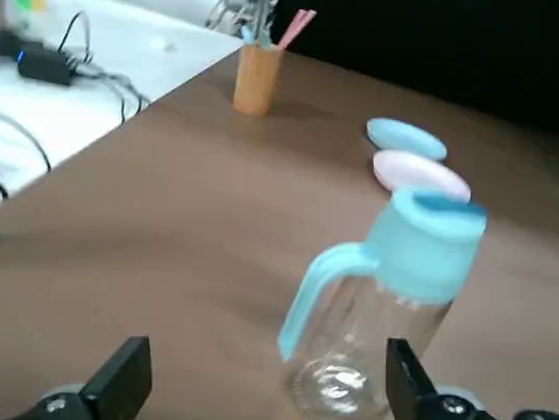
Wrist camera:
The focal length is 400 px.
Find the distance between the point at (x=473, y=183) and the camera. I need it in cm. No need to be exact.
~78 cm.

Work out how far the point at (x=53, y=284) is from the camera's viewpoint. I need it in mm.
~375 mm.

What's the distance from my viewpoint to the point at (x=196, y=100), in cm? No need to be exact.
~84 cm.

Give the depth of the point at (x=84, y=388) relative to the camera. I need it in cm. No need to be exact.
~11 cm.

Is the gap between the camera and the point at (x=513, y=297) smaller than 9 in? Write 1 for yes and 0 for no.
0

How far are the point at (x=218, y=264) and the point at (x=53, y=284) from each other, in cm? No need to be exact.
~16 cm.

